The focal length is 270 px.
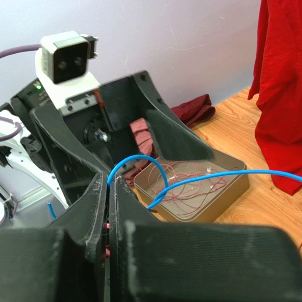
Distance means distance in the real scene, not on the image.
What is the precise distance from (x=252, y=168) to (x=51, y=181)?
0.434 metres

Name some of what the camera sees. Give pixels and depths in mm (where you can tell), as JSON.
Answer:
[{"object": "tan tray", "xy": [234, 189], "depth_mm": 568}, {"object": "blue cable", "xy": [247, 172]}]

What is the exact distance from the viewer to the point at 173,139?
279 mm

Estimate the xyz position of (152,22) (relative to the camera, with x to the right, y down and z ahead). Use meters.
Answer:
(0.002, -0.340, 0.725)

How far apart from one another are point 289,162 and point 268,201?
3.79 inches

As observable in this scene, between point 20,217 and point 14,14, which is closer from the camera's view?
point 14,14

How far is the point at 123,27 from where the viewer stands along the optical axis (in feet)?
2.299

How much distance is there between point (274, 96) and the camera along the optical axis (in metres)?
0.523

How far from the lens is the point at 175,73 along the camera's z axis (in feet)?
2.700

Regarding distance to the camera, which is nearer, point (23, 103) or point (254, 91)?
point (23, 103)

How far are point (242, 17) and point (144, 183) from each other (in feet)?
1.829

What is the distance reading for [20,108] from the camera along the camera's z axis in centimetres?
31.3

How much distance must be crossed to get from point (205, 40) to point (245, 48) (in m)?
0.145

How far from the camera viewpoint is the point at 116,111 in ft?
0.946

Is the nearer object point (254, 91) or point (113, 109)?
point (113, 109)

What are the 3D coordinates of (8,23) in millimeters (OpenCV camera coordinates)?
(-330, -298, 584)

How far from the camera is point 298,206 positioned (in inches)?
21.51

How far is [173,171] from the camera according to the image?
2.306 feet
